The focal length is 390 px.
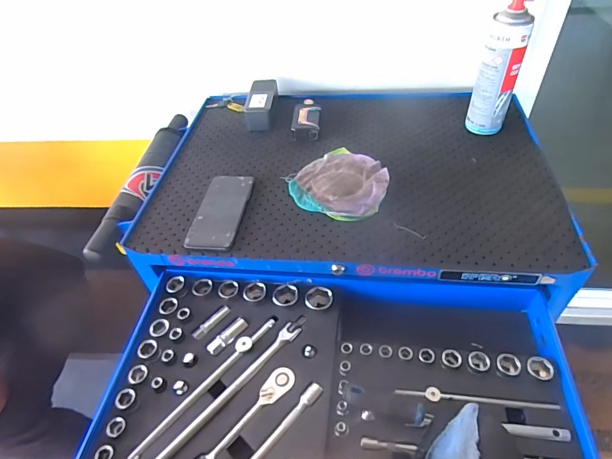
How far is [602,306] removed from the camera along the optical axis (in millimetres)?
1420

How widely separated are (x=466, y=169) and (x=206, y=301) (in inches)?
19.03

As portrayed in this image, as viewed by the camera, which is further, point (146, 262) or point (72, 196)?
point (72, 196)

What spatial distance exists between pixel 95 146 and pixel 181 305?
131.1cm

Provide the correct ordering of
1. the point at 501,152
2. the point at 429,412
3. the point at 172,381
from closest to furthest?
the point at 429,412 < the point at 172,381 < the point at 501,152

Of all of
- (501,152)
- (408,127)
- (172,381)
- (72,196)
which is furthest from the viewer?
(72,196)

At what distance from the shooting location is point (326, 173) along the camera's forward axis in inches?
26.17

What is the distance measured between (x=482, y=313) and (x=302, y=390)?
13.37 inches

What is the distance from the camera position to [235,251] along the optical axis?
0.584 metres

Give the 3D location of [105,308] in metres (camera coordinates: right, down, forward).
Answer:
(-0.652, 0.257, 1.272)

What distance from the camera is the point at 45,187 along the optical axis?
1643 mm

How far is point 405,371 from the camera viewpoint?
517 millimetres

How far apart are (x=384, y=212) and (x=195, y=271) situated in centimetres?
31.9

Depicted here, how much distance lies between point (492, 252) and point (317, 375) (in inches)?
11.64

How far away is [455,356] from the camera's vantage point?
52.1 centimetres

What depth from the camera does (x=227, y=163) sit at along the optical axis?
732 mm

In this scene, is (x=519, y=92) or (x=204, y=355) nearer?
(x=204, y=355)

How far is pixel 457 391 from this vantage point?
498 mm

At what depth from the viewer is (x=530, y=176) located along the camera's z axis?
0.627 metres

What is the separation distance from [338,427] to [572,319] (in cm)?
135.1

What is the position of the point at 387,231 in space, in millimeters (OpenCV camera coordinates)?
(120, 3, 580)

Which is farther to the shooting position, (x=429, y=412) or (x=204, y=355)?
(x=204, y=355)

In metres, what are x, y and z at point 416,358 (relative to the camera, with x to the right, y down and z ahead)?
(0.148, 0.174, 0.527)
